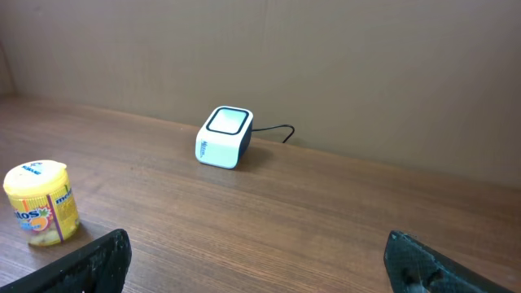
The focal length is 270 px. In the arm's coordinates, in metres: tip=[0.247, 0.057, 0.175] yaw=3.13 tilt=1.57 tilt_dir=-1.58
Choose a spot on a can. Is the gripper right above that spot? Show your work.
Can: at (37, 184)
Where the gripper would land: below the picture
Error right in the picture: about -0.237 m
Error up in the picture: about 0.171 m
Picture right, in the arm's axes = (cos(yaw), sin(yaw)) = (cos(3.13), sin(3.13)) = (-1.000, 0.012)
Picture up, in the arm's axes = (-sin(yaw), cos(yaw)) = (-0.012, -1.000)
Move = error right * picture right + error up * picture up = -0.237 * (-1.000, 0.012) + 0.171 * (-0.012, -1.000) = (0.235, -0.174) m
Target = tip + move = (0.247, 0.057) + (0.235, -0.174) = (0.482, -0.117) m
Length of the move = sqrt(0.235^2 + (-0.174)^2) = 0.292 m
Lined up (within 0.02 m)? 0.292 >= 0.02, so no
